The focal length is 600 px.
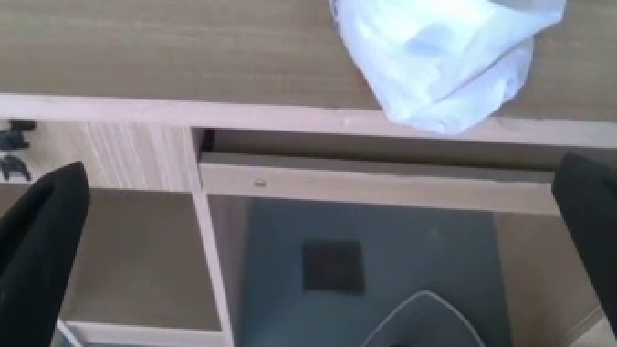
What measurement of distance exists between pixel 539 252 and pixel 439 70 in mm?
684

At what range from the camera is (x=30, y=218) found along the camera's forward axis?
10.6cm

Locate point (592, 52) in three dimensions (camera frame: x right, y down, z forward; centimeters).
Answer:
(22.3, -9.5, 50.4)

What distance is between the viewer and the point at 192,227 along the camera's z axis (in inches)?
40.66

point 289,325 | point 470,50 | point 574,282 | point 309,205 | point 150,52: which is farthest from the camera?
point 309,205

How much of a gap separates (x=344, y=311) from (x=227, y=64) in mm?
707

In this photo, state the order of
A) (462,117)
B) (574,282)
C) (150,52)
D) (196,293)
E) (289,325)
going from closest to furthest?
(462,117) < (150,52) < (574,282) < (196,293) < (289,325)

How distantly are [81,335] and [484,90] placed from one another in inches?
31.96

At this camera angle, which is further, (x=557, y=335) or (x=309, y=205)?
(x=309, y=205)

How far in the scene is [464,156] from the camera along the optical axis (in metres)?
0.552

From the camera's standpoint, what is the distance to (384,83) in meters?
0.396

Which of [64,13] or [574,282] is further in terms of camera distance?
[574,282]

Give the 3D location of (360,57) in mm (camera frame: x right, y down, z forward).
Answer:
(33, -75, 404)

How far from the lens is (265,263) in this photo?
1.126 metres

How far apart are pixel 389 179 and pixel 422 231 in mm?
668

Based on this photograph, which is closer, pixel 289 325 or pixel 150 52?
pixel 150 52

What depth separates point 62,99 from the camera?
441mm

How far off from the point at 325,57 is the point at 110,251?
65.7 centimetres

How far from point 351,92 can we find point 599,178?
345 mm

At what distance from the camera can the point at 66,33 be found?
0.480 meters

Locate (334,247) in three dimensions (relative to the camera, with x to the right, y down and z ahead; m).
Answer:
(0.047, 0.144, 1.156)

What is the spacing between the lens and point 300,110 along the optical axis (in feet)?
1.472

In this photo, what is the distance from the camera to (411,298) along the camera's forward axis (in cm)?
110.4
